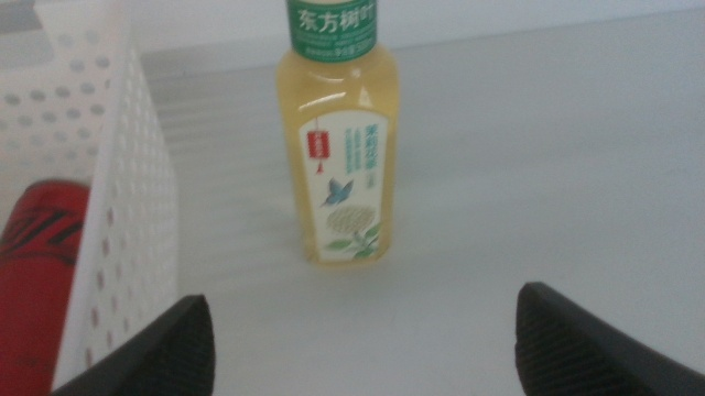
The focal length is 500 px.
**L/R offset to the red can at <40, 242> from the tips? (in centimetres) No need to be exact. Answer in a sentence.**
The side-to-side move that centers the gripper on the red can at <40, 242> is 17 centimetres left.

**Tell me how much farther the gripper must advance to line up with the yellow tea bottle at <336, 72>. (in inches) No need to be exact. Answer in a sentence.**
Counting only the direction the gripper points, the yellow tea bottle at <336, 72> is ahead of the jaw tips by 5 inches.

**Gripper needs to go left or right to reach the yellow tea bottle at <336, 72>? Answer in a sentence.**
With respect to the fingers, the yellow tea bottle at <336, 72> is located on the left.

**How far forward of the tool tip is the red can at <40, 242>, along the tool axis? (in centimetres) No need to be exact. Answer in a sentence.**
The forward distance from the fingertips along the gripper's pointing direction to the red can at <40, 242> is 14 centimetres.

